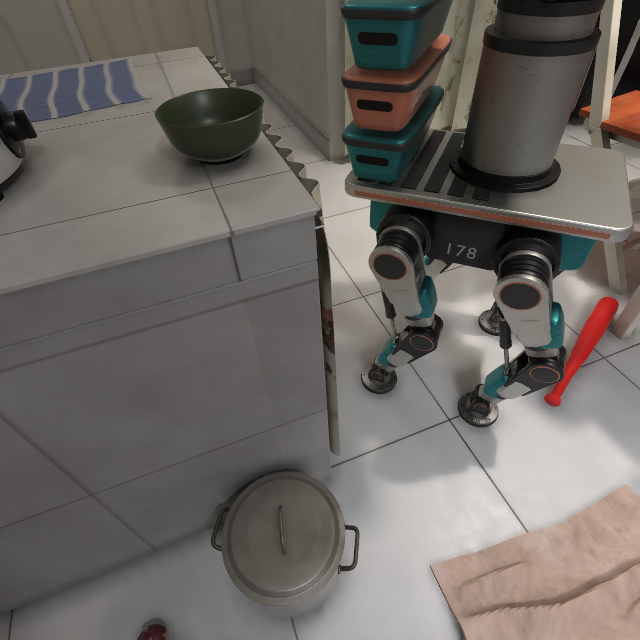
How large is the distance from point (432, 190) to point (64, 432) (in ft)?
2.220

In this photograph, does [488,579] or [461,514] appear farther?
[461,514]

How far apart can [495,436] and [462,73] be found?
1.733 m

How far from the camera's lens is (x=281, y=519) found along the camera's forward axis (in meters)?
0.695

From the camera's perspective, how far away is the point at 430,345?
2.867 ft

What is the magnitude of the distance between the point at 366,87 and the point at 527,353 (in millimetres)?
563

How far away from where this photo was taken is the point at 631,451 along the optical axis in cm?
95.5

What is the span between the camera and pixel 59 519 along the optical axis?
2.140 ft

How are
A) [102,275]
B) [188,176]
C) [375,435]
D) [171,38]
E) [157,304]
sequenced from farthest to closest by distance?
[171,38]
[375,435]
[188,176]
[157,304]
[102,275]

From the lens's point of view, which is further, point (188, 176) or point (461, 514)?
point (461, 514)

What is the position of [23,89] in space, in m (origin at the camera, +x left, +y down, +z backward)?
(0.569, -0.442, -0.789)

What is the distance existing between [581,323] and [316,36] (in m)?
1.574

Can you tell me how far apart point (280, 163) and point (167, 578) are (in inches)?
32.10

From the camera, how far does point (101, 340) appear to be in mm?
454

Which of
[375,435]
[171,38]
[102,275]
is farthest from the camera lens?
[171,38]

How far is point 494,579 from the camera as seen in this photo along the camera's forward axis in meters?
0.783

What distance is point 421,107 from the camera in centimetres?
77.3

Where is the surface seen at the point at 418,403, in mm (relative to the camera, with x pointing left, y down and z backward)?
(-257, 218, -1072)

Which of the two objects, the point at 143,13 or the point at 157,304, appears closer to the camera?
the point at 157,304

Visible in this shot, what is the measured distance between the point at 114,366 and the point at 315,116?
76.37 inches

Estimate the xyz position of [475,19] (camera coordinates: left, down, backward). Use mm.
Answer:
(-679, -1312, -1794)

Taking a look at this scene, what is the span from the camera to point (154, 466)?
25.64 inches

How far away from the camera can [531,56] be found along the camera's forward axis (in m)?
0.586
